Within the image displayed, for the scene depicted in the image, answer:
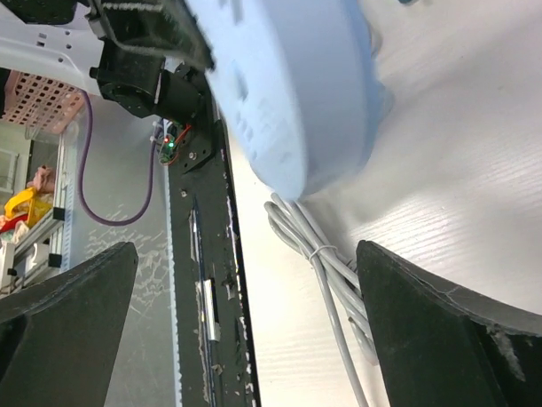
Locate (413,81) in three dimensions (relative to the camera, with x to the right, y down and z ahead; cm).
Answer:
(12.4, -10.6, 34.1)

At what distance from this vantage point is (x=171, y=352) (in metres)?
0.470

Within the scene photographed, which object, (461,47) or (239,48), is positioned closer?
(239,48)

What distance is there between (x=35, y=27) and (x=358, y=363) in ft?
1.577

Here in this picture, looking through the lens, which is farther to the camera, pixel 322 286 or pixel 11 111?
pixel 11 111

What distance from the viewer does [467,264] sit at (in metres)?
0.280

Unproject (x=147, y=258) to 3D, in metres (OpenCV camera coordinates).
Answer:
(-0.182, 0.080, 0.553)

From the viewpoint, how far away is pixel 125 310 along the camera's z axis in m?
0.134

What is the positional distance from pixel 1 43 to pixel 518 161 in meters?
0.511

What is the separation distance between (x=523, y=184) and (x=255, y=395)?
0.968ft

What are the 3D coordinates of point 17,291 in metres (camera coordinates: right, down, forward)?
(-0.583, 0.201, 0.840)

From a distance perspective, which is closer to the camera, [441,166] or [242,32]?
[242,32]

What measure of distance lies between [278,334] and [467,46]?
300 millimetres

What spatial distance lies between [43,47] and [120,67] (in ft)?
0.277

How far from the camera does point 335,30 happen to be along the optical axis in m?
0.107

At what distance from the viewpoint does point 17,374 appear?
7.1cm

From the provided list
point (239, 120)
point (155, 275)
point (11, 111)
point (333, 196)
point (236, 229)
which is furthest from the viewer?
point (11, 111)

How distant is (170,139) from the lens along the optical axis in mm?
568

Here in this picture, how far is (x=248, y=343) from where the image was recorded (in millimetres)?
397

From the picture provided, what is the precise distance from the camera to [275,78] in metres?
0.116

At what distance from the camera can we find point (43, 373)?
80mm

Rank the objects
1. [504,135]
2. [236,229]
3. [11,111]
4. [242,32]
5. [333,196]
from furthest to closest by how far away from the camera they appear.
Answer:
[11,111]
[236,229]
[333,196]
[504,135]
[242,32]

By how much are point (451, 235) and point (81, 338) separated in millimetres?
267
